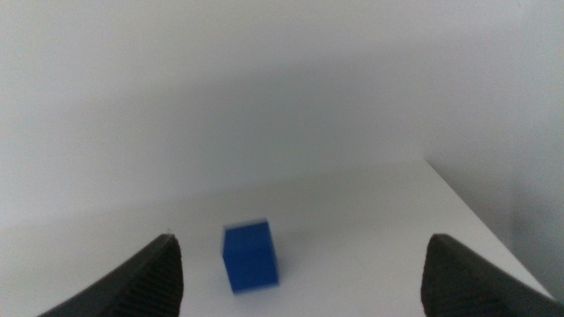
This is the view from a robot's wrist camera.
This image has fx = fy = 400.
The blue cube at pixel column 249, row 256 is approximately 5.1 centimetres in width.
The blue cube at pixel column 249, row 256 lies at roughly 40.0 centimetres from the camera.
